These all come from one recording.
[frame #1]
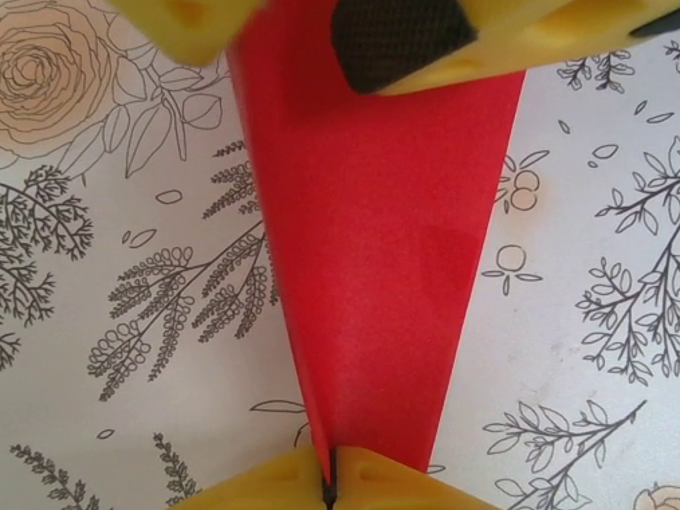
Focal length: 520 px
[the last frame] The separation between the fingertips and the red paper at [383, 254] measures 42 millimetres.
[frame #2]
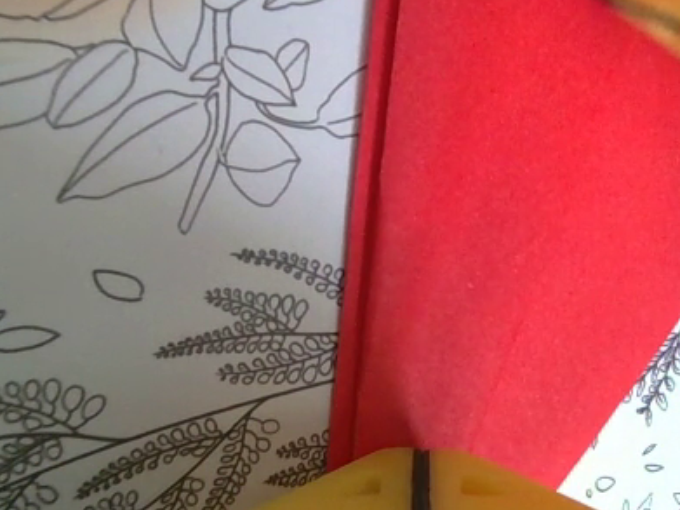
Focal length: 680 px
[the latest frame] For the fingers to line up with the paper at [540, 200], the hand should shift 18 millimetres to the right.
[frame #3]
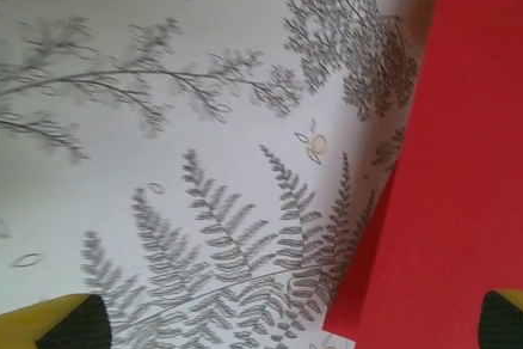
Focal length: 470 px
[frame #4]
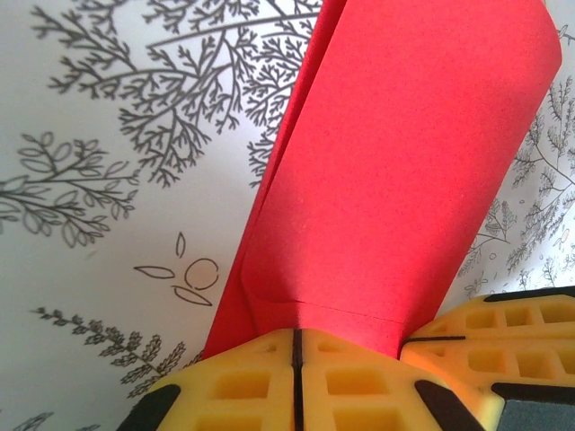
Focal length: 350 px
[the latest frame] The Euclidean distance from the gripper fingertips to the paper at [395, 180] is 53 millimetres.
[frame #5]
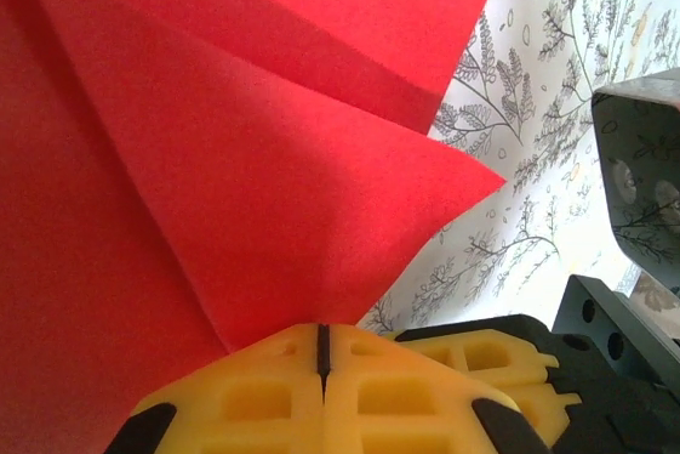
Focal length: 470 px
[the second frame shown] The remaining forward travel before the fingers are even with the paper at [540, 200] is 25 millimetres.
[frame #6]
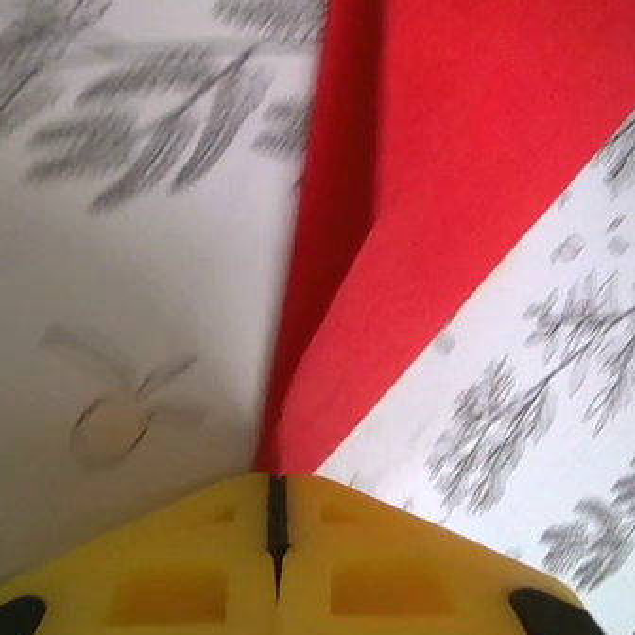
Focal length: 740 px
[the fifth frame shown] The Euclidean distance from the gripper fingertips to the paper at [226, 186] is 43 millimetres.
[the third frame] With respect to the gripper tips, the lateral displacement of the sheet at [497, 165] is 75 millimetres to the right.
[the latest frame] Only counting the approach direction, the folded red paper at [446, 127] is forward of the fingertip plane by 31 millimetres.
